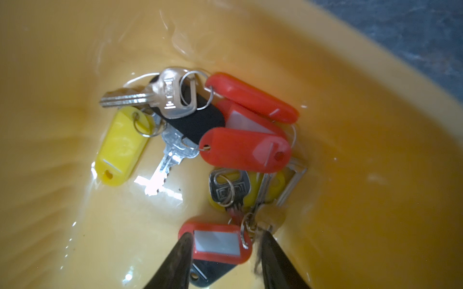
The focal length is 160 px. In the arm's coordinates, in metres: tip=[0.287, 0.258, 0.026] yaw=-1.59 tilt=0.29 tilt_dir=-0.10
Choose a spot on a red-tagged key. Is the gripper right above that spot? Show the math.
Red-tagged key: at (227, 85)
Going straight down, the gripper lands at: (227, 236)
Gap right in the image ≈ -0.001 m
Gap up in the image ≈ 0.079 m
Image right, in the arm's axes = (cos(yaw), sin(yaw)) = (cos(-1.59), sin(-1.59)) = (-0.019, -1.000)
Image up, in the arm's axes = (-sin(yaw), cos(yaw)) = (1.000, -0.019)
Move = gap right × image right + gap up × image up = -0.001 × (-0.019, -1.000) + 0.079 × (1.000, -0.019) = (0.079, -0.001) m
New position = tip + move = (0.287, 0.258) + (0.079, -0.001) = (0.366, 0.257) m
Length of the move = √(0.079² + (-0.001)²) = 0.079 m
Lined up (within 0.02 m)? 0.079 ≥ 0.02, so no
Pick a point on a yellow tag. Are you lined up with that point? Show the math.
Yellow tag: at (123, 146)
Going straight down, the gripper lands at: (227, 236)
Gap right in the image ≈ -0.059 m
Gap up in the image ≈ 0.048 m
Image right, in the arm's axes = (cos(yaw), sin(yaw)) = (cos(-1.59), sin(-1.59)) = (-0.019, -1.000)
Image up, in the arm's axes = (-sin(yaw), cos(yaw)) = (1.000, -0.019)
Move = gap right × image right + gap up × image up = -0.059 × (-0.019, -1.000) + 0.048 × (1.000, -0.019) = (0.049, 0.058) m
New position = tip + move = (0.287, 0.258) + (0.049, 0.058) = (0.336, 0.316) m
Length of the move = √(0.049² + 0.058²) = 0.076 m
Lined up (within 0.02 m)? 0.076 ≥ 0.02, so no
